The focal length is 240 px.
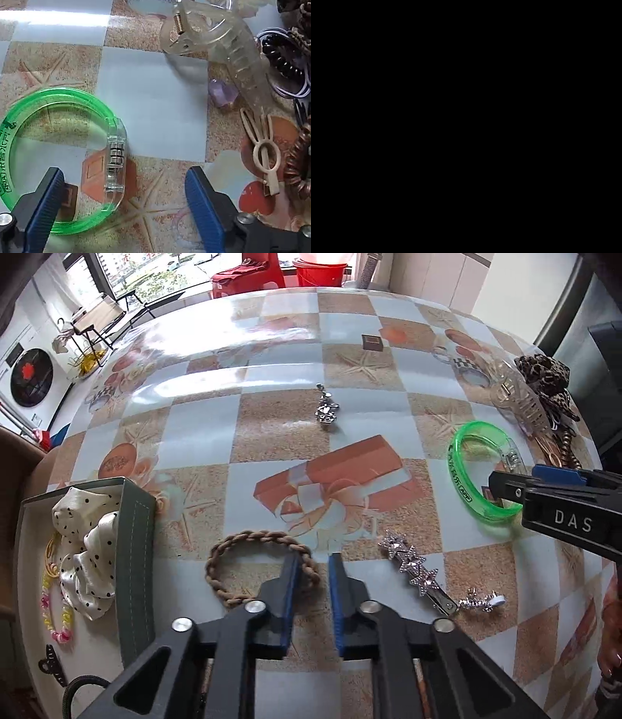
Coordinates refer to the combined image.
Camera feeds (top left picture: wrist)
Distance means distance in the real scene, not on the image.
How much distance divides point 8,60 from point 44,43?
2.7 centimetres

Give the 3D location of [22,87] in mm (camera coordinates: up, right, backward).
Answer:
(24, -81, -128)

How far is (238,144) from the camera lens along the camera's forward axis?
136 mm

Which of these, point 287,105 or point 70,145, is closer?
point 70,145

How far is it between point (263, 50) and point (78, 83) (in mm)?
124

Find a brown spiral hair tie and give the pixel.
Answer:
(310,157)

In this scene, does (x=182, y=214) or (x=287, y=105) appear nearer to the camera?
(x=182, y=214)

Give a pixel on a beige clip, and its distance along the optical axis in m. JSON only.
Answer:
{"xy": [265, 153], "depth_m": 0.134}

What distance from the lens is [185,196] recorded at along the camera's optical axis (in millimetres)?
127

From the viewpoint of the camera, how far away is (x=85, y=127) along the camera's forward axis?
128mm

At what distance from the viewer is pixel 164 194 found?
126 millimetres

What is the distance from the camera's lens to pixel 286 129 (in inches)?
5.59

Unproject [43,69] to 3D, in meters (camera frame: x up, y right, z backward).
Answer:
(0.035, -0.069, -0.132)

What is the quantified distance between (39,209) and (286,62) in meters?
0.167

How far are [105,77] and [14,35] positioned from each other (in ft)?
0.244

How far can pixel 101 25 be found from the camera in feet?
0.467

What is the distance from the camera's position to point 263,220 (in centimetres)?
12.9

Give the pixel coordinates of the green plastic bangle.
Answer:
[56,157]

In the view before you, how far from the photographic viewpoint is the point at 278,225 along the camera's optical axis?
129 millimetres
